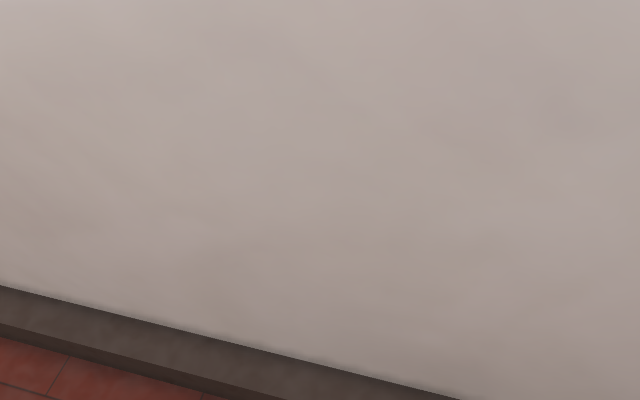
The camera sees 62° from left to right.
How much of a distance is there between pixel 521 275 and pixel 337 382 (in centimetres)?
47.7

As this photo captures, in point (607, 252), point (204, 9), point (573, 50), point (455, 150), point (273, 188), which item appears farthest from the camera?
point (273, 188)

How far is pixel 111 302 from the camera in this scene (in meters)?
1.084

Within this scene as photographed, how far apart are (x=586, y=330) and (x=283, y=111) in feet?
1.605

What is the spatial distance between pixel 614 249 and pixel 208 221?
0.509m

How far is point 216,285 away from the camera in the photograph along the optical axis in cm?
89.9

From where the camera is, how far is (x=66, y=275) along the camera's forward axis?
1045 millimetres

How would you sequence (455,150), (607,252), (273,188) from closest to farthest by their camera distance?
1. (455,150)
2. (607,252)
3. (273,188)

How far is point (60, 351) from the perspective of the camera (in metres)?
1.158

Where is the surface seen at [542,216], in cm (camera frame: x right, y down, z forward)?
(23.7, 1.8, 57.0)

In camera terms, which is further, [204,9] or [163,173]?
[163,173]

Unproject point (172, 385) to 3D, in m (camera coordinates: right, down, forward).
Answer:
(-0.305, 0.384, 1.108)

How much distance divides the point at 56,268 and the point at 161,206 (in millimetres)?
409

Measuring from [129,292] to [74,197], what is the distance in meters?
0.276

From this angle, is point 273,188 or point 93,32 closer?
point 93,32

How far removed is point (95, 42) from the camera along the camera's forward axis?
56.2cm

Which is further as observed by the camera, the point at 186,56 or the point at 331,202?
the point at 331,202

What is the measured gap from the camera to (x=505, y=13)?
41.8 cm

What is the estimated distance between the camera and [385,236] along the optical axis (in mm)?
671

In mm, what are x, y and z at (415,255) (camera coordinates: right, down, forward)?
(122, 71, 683)

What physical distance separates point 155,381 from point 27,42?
0.762 m

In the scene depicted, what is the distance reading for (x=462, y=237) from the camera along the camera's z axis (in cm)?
63.2

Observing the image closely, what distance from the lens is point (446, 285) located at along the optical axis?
71.4 cm
